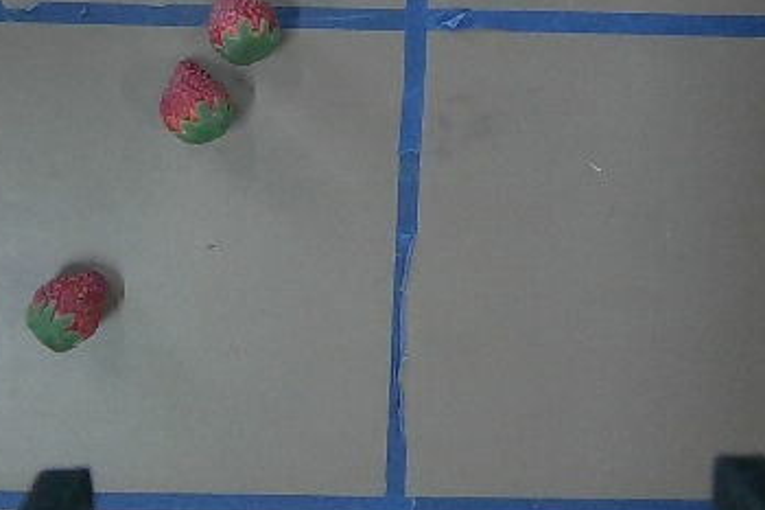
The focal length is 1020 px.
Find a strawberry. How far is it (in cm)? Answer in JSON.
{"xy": [241, 16], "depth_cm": 43.6}
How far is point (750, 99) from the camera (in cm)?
47.4
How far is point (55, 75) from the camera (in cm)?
46.7
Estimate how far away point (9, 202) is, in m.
0.47
